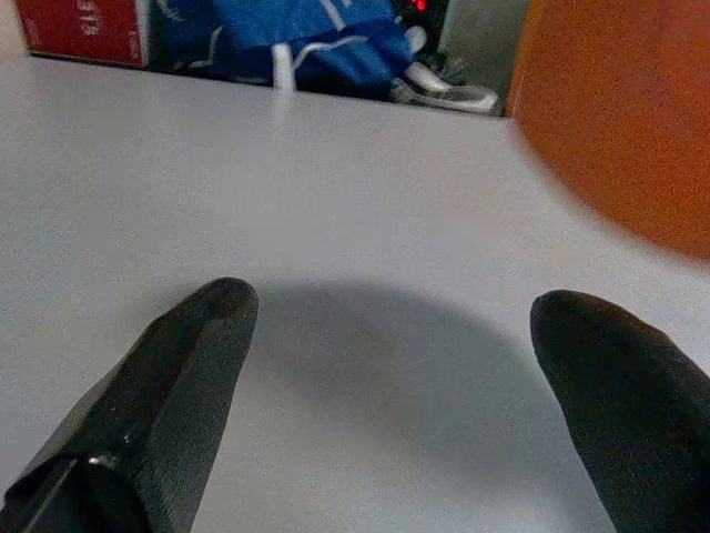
**From the camera's viewpoint, is point [302, 469] closer in than point [693, 388]?**
Nope.

**What's the as-the-crow-flies distance from point [318, 356] to point [178, 493] (inches)? Roughly is fine.**
About 6 inches.

**In terms of distance to the camera, which is greater: point [318, 356] or point [137, 63]?**
Point [137, 63].

**depth of point [286, 235]
I need it in inches. Roughly is fine.**
About 12 inches.

**Looking at this photo, what's the depth of point [611, 373] (inches)? Roughly is fine.**
About 3 inches.

**Calculate the distance from point [693, 388] to point [137, 63]. I need it in inches. Roughly is fine.**
About 30 inches.

**From point [286, 235], how far is point [302, 469] (inches)? Roughly is fine.**
About 7 inches.

